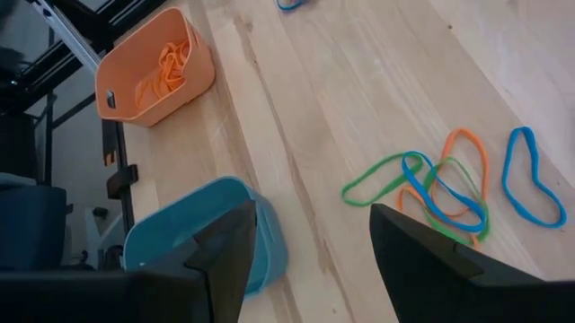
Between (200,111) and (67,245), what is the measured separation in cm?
103.9

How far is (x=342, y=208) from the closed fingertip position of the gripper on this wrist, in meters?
0.169

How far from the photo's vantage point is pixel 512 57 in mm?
244

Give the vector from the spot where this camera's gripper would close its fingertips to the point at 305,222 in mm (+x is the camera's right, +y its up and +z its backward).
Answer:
(7, -38, -173)

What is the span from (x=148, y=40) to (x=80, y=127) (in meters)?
1.979

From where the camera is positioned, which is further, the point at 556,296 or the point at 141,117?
the point at 141,117

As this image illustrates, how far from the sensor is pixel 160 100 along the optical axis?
0.355 meters

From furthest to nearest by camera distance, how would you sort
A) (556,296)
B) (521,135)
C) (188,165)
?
(188,165) > (521,135) > (556,296)

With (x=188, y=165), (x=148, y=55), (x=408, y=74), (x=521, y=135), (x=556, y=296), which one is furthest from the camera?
(x=148, y=55)

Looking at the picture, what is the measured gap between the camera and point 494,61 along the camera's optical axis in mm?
249

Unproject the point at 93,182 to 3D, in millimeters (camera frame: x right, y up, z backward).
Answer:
(-1170, -115, -1734)

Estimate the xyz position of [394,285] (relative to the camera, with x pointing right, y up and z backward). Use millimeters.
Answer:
(32, -37, -86)

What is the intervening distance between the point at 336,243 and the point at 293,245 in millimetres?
43

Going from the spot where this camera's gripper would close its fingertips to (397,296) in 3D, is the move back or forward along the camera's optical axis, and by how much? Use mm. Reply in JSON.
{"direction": "back", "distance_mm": 25}

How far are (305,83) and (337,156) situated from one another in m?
0.093

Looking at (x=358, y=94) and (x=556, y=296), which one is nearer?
(x=556, y=296)

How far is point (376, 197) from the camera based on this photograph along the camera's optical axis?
261 millimetres

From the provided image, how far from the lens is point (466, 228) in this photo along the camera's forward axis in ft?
0.724

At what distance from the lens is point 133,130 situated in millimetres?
421

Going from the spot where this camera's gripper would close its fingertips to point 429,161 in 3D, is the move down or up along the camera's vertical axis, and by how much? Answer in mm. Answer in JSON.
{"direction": "up", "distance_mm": 21}

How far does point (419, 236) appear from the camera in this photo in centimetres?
7.7

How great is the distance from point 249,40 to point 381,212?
337mm

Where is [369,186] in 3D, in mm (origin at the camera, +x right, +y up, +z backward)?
(75, -21, -266)

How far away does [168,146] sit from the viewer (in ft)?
1.261

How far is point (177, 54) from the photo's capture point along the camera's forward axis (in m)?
0.393

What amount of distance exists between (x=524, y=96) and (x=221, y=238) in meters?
0.273
